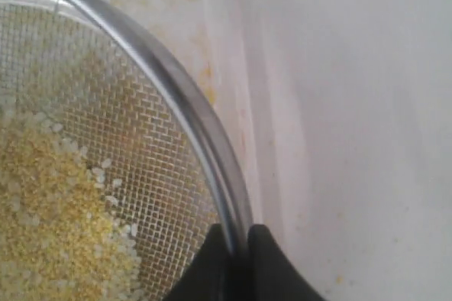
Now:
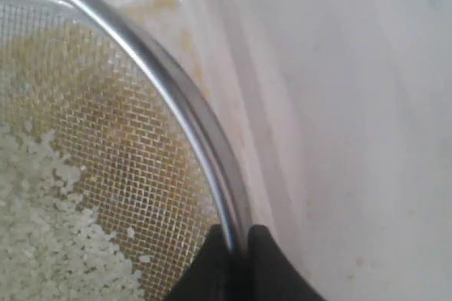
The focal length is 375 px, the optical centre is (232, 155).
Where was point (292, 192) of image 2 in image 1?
[286, 205]
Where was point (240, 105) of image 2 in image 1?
[247, 113]
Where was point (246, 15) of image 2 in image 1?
[266, 21]
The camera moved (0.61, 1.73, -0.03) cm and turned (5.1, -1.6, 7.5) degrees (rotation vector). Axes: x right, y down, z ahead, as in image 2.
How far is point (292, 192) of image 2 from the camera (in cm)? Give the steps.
In image 1: (286, 205)
Lens distortion: small
Without the rotation = (286, 205) rotated by (-5.1, 1.6, -7.5) degrees = (306, 231)
Shift in y = 231 − 192 = 39 px
Pixels from centre = 231 − 155 = 76 px
Depth = (focal length × move down − pixels from centre × move ahead) / shift = (375 × 1.73 − 76 × (-0.03)) / 39 = (648.75 − (-2.28)) / 39 = 651.03 / 39 = 16.7 cm
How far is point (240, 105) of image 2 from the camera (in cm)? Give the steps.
In image 1: (247, 113)
Lens distortion: small
Without the rotation = (247, 113) rotated by (-5.1, 1.6, -7.5) degrees = (254, 144)
Shift in y = 144 − 105 = 39 px
Pixels from centre = 144 − 155 = -11 px
Depth = (focal length × move down − pixels from centre × move ahead) / shift = (375 × 1.73 − (-11) × (-0.03)) / 39 = (648.75 − 0.33) / 39 = 648.42 / 39 = 16.6 cm
